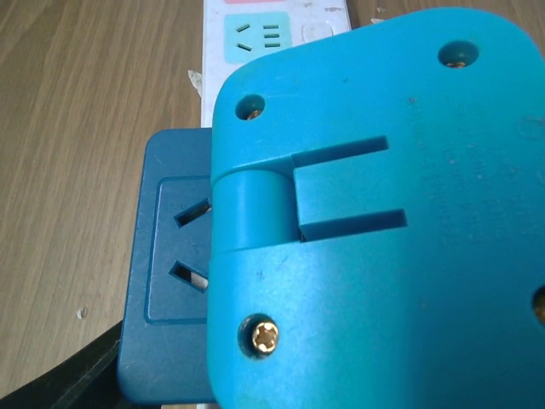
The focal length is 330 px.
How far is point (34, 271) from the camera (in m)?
0.157
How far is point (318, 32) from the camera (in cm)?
17.1
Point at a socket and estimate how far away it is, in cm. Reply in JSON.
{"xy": [258, 34], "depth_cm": 17.0}
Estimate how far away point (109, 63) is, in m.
0.203
